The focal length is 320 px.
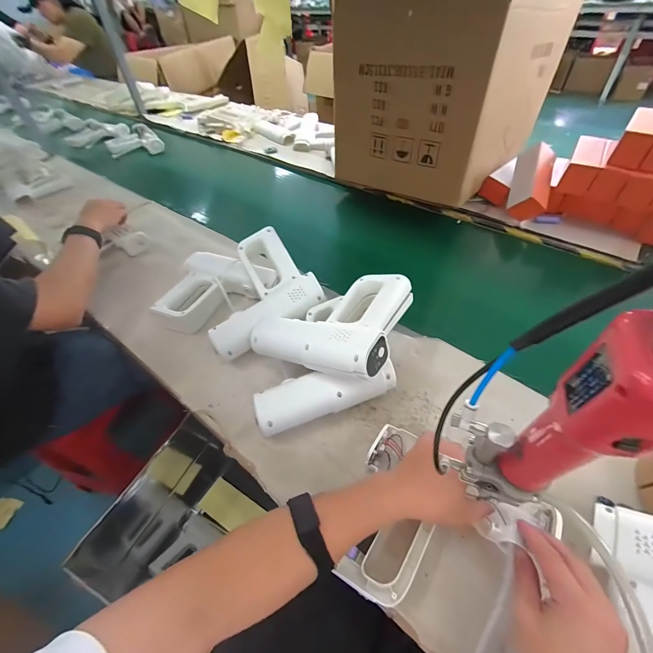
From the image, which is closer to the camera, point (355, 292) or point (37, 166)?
point (355, 292)

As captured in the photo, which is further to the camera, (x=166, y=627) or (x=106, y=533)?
(x=106, y=533)

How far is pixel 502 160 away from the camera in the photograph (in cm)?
85.0

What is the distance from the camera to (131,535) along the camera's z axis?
0.87 meters

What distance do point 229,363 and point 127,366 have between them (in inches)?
15.52

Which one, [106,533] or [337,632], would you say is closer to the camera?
[337,632]

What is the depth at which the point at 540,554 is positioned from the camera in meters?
0.29

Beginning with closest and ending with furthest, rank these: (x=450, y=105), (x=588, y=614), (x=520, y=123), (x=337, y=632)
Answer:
(x=588, y=614) → (x=337, y=632) → (x=450, y=105) → (x=520, y=123)

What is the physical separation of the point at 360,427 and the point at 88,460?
3.195 feet

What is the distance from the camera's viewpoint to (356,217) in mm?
1045

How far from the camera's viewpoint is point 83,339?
862mm

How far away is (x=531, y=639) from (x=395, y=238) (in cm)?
93.9

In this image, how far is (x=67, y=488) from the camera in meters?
1.10

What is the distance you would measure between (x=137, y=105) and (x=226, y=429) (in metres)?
2.02

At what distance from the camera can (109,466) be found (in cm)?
103.8

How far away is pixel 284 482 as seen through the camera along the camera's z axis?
17.39 inches

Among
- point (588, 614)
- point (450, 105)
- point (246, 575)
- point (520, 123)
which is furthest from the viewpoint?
point (520, 123)

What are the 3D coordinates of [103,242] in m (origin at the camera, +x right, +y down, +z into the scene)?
(-0.557, -0.210, 0.790)

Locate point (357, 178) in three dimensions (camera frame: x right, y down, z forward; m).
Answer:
(0.088, -0.421, 0.896)

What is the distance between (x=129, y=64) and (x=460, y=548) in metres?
2.57

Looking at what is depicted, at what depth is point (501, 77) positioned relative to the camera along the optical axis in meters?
0.61

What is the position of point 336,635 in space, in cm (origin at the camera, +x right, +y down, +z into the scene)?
(1.4, 43.5, 44.4)

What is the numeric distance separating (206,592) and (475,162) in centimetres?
87.0
